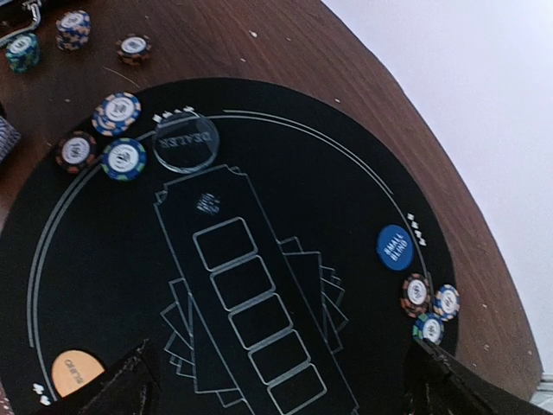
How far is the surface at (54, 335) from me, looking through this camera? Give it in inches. 6.6
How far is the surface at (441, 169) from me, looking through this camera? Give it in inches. 14.5
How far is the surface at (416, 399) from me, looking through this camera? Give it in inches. 3.2
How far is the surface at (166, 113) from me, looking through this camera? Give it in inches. 10.1
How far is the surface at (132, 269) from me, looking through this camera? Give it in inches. 8.2
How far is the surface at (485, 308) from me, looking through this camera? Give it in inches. 12.6
